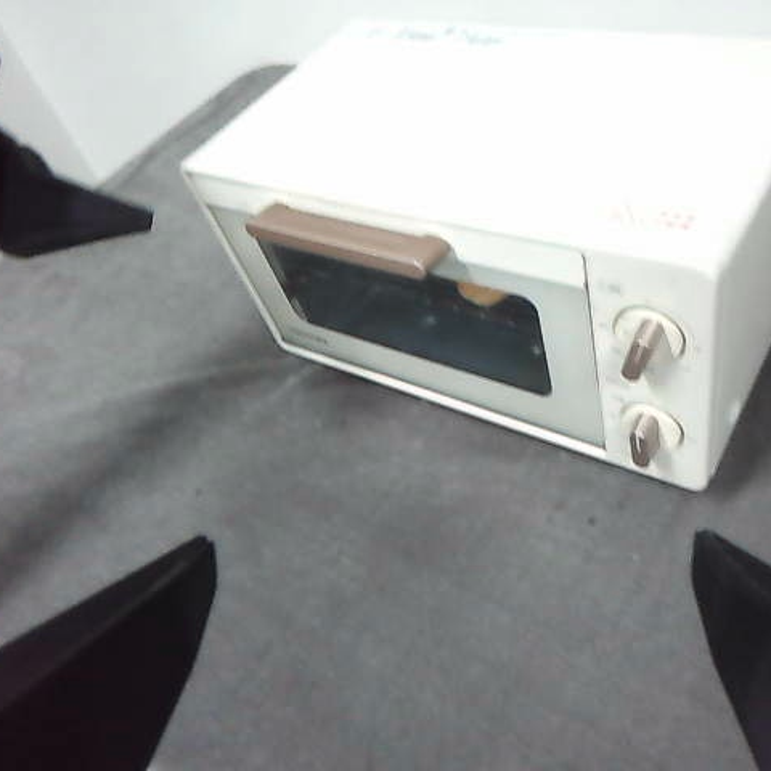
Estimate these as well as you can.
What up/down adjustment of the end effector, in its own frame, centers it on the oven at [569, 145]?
0.049 m up

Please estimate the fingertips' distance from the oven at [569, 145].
0.336 m

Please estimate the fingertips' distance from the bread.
0.314 m

